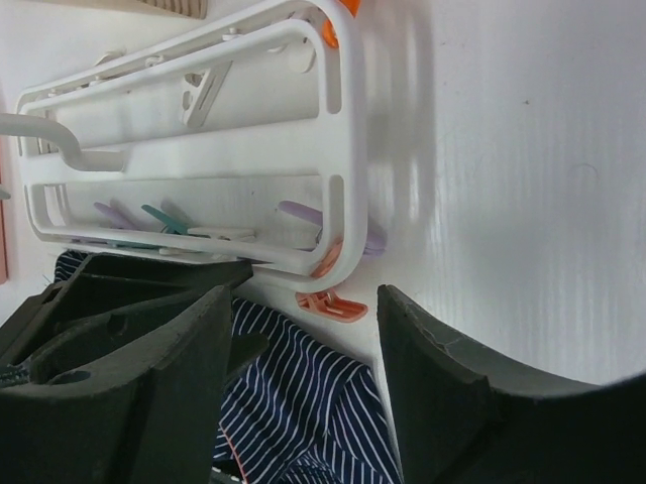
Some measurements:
Prompt: Please compare the underwear at <306, 403> and pixel <14, 318> and say which is nearer to the camera.
Response: pixel <14, 318>

Prompt: Find the depth of pixel <235, 145>. Give it in millimetres. A rough figure will do. Number only.
Response: 255

Prompt: What is the distance between the camera and pixel <544, 159> in millimetres? A rough figure will do. Number only.
Response: 187

